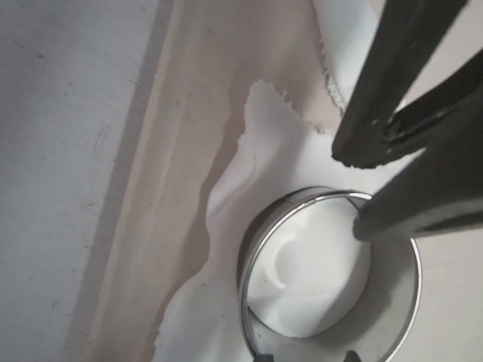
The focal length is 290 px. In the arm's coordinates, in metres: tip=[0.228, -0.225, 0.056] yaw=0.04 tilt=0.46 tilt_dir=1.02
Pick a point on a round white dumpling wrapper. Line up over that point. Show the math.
Round white dumpling wrapper: at (305, 276)
Where the gripper would land: (257, 300)
Offset right in the image ≈ 0.023 m
Offset up in the image ≈ 0.008 m
Image right, in the arm's axes = (cos(yaw), sin(yaw)) = (cos(0.04), sin(0.04)) = (0.999, 0.040)
Image up, in the arm's axes = (-sin(yaw), cos(yaw)) = (-0.040, 0.999)
Move = offset right × image right + offset up × image up = 0.023 × (0.999, 0.040) + 0.008 × (-0.040, 0.999) = (0.023, 0.009) m
Goal = tip + move = (0.228, -0.225) + (0.023, 0.009) = (0.251, -0.216) m
Length of the move = √(0.023² + 0.009²) = 0.025 m
Lined up before the move (within 0.02 m)? 0.025 ≥ 0.02, so no
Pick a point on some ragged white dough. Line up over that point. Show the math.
Ragged white dough: at (209, 321)
Where the gripper would land: (257, 300)
Offset right in the image ≈ -0.020 m
Offset up in the image ≈ -0.008 m
Image right, in the arm's axes = (cos(yaw), sin(yaw)) = (cos(0.04), sin(0.04)) = (0.999, 0.040)
Image up, in the arm's axes = (-sin(yaw), cos(yaw)) = (-0.040, 0.999)
Move = offset right × image right + offset up × image up = -0.020 × (0.999, 0.040) + (-0.008) × (-0.040, 0.999) = (-0.020, -0.009) m
Goal = tip + move = (0.228, -0.225) + (-0.020, -0.009) = (0.208, -0.234) m
Length of the move = √((-0.020)² + (-0.009)²) = 0.022 m
Lined up before the move (within 0.02 m)? 0.022 ≥ 0.02, so no
